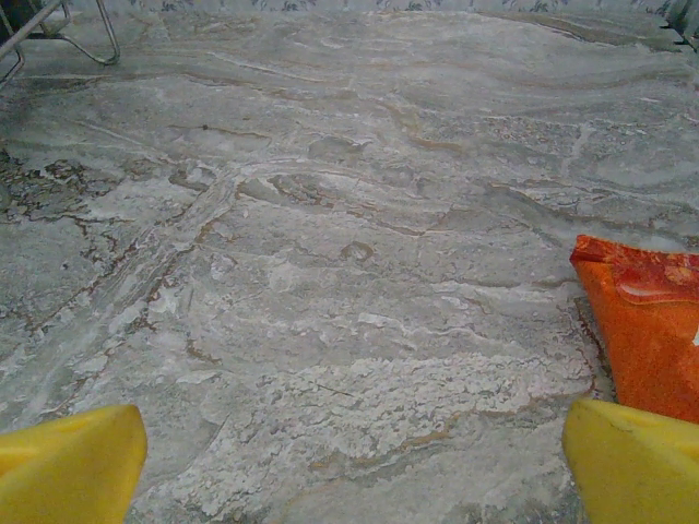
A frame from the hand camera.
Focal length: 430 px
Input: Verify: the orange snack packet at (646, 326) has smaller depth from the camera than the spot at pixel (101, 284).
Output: yep
